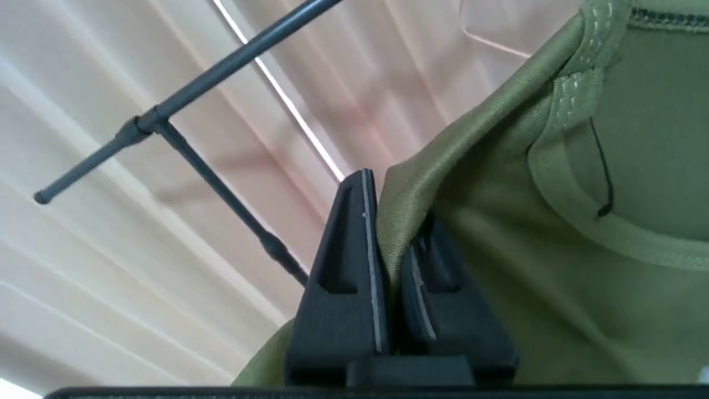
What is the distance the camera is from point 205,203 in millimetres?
860

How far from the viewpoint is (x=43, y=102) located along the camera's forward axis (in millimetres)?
694

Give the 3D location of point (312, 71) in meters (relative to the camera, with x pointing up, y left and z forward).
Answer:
(0.249, 0.079, 0.701)

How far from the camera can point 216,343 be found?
1154mm

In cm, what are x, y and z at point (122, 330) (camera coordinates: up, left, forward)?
(-40.7, 71.6, 110.6)

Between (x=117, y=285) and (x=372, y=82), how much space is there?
2.878 feet

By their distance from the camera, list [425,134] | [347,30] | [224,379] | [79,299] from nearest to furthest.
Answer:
[347,30], [425,134], [79,299], [224,379]

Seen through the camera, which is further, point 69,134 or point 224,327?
point 224,327

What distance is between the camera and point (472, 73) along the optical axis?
716 millimetres

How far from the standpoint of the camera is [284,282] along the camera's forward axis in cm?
102.8

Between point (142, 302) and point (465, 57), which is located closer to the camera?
point (465, 57)

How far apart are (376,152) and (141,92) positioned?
0.487m

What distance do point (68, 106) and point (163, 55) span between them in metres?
0.217

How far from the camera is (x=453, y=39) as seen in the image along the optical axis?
680 millimetres

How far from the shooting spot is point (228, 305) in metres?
1.066

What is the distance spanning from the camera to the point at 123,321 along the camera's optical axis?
3.545 feet

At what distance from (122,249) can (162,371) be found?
1.913ft

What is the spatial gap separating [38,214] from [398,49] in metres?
0.919

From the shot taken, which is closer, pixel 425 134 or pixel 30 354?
pixel 425 134

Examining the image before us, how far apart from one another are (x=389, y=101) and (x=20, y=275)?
107.5 cm

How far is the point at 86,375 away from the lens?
1.243 meters

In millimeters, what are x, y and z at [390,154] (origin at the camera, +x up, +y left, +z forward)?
(102, -84, 823)

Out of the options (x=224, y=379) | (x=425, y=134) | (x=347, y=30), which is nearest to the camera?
(x=347, y=30)
